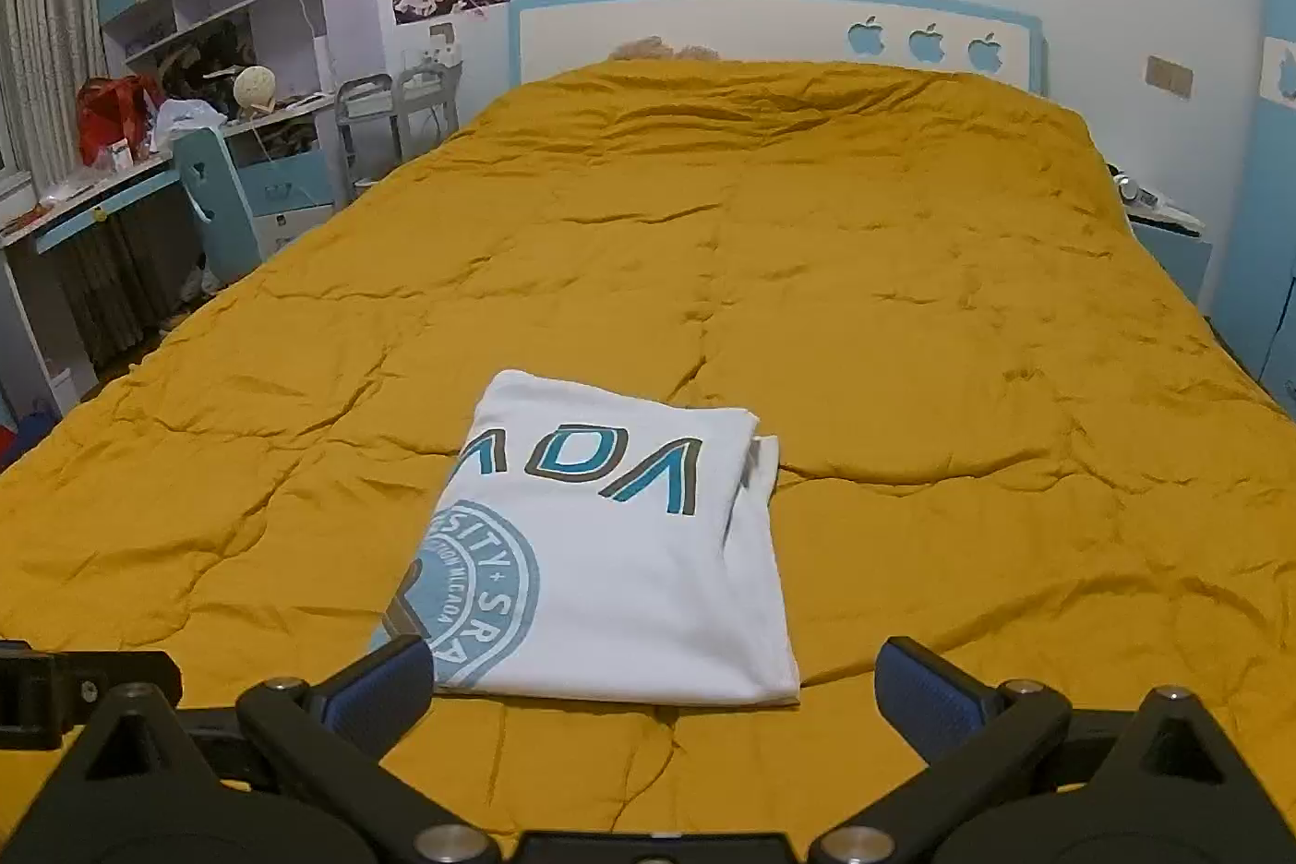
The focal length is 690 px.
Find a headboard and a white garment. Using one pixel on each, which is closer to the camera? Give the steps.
Headboard: pixel (561, 32), depth ≈ 155.4 cm
White garment: pixel (597, 553), depth ≈ 40.9 cm
Compare the depths: 40.9 < 155.4
Closer to the camera: white garment
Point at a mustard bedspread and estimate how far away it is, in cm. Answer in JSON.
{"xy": [1033, 474], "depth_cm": 45.6}
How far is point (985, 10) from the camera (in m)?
1.273
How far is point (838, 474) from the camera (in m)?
0.488
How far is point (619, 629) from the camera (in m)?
0.361
